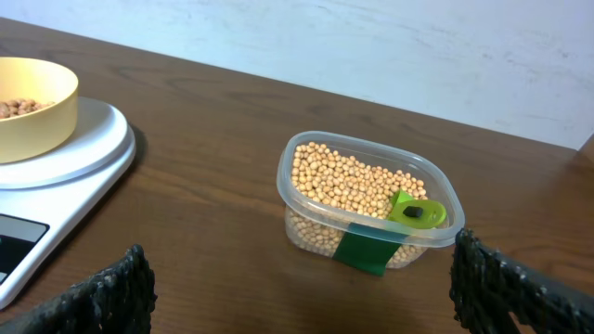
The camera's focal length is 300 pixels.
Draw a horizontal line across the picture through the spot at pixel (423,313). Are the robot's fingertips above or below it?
above

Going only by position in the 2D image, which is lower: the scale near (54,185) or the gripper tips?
the gripper tips

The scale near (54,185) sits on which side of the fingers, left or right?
left

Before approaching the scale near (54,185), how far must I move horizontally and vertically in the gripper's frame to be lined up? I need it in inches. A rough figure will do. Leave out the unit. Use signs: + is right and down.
(-8, 2)

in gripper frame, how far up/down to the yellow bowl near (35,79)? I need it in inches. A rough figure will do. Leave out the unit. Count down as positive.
-1

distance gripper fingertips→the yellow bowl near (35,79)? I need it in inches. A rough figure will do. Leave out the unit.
13

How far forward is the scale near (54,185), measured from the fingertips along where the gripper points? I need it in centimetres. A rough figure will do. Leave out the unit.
15

